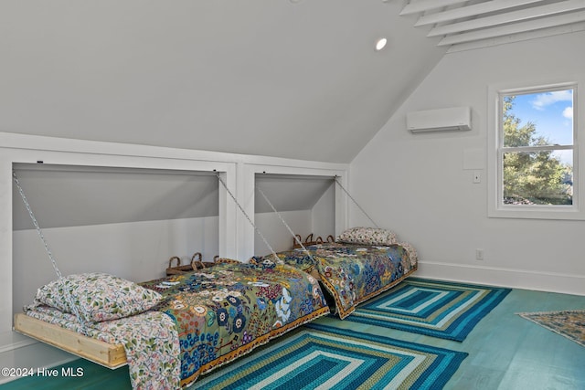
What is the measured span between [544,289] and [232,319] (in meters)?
3.30

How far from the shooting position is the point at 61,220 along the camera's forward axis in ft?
10.1

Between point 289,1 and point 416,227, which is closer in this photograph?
point 289,1

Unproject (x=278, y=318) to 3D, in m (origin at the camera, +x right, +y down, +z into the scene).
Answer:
(-0.09, 0.76, 2.81)

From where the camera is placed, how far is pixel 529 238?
4422 mm

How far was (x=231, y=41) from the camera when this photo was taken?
274 cm

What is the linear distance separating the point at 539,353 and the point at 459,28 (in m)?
2.84

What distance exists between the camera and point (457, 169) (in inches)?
188

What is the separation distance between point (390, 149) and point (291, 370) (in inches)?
128

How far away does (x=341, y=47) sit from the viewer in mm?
3492

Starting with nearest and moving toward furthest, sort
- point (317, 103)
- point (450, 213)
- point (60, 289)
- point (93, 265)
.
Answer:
point (60, 289) → point (93, 265) → point (317, 103) → point (450, 213)

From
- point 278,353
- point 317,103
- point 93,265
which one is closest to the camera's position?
point 278,353

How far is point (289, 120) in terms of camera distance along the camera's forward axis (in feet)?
12.6

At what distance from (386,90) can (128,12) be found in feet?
9.65

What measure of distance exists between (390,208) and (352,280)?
1.79 meters

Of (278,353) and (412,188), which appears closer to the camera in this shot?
(278,353)

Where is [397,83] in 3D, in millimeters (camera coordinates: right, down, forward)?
(1051, -1119, 4570)

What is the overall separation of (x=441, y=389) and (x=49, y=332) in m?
1.95

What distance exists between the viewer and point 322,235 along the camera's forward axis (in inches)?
225

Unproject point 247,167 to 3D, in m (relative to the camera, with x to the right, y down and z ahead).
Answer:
(-0.39, -0.24, 3.90)

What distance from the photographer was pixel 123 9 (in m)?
2.13

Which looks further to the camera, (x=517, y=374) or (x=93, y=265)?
(x=93, y=265)

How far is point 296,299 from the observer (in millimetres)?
3004
